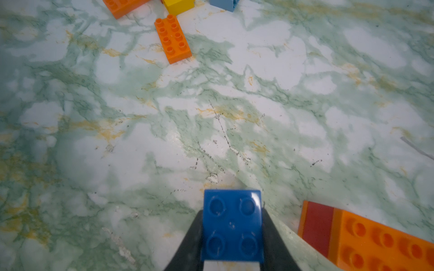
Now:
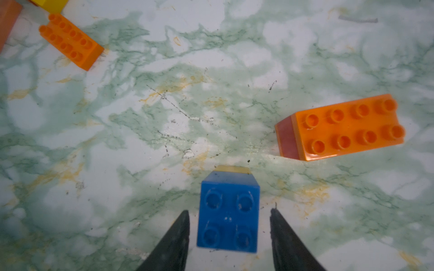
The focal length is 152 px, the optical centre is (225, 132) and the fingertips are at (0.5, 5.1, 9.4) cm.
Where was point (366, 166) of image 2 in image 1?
out of view
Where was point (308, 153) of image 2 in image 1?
[342, 260]
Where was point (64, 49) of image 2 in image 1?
[165, 41]
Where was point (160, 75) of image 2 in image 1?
[224, 99]
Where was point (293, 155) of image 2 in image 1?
[311, 242]
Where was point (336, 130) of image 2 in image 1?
[380, 254]
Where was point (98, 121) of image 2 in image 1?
[156, 106]
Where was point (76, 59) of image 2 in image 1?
[169, 53]
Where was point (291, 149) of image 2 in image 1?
[312, 235]
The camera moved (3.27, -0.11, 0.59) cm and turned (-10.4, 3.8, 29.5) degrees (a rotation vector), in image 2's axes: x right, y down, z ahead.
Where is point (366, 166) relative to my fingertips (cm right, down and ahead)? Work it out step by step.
Same point in image 1: out of view, so can't triangulate
Depth ≈ 15.4 cm
Right of the camera ≈ 14.4 cm
Down from the camera ≈ 3.2 cm
Offset = (right, down, depth) − fingertips = (14.4, 3.2, 15.4) − (0.5, 5.1, 9.4) = (13.9, -1.9, 6.0) cm
Is that point where the fingertips would close? no
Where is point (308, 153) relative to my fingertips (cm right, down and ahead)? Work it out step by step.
Same point in image 1: (342, 260)
Lens distortion: small
Without the rotation = (342, 260) rotated by (10.4, -3.8, -29.5) degrees = (352, 156)
Disparity in x = 352 − 308 = 44 px
Pixels from centre = 352 − 225 = 127 px
Depth = (focal length × move right − pixels from centre × move ahead) / disparity = (152 × 3.27 − 127 × 0.59) / 44 = (497.04 − 74.93) / 44 = 422.11 / 44 = 9.6 cm
Right of the camera = (x − centre x) × depth / focal length = (308 − 225) × 9.6 / 152 = 5.2 cm
Down from the camera = (y − centre y) × depth / focal length = (153 − 132) × 9.6 / 152 = 1.3 cm
Offset = (right, down, depth) − fingertips = (5.2, 1.3, 9.6) − (0.5, 5.1, 9.4) = (4.7, -3.8, 0.2) cm
Is that point where the fingertips would close? no
